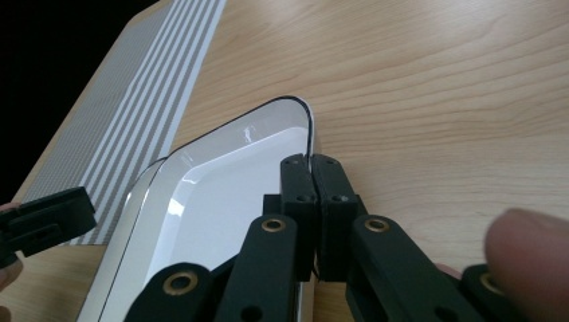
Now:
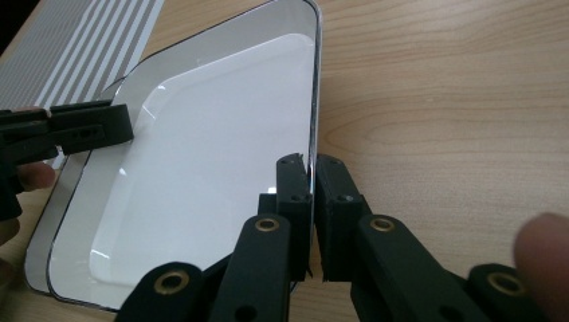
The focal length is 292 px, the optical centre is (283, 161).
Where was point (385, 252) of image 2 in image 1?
on the gripper
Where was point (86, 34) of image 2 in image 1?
[130, 105]
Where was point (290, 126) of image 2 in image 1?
hidden
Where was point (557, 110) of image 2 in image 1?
out of view
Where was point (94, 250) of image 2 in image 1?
out of view
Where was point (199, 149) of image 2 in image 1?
[231, 239]
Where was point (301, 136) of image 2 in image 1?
hidden
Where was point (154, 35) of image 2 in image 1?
[189, 108]
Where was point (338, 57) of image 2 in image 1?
[370, 136]
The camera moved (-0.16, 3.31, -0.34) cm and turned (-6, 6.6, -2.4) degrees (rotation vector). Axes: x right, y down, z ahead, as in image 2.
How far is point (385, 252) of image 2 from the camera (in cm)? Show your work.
Match in image 1: it moves with the camera, so can't triangulate
Depth ≈ 6.0 cm
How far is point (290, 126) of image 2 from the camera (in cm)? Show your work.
Match in image 1: hidden, so can't triangulate
Depth ≈ 13.9 cm
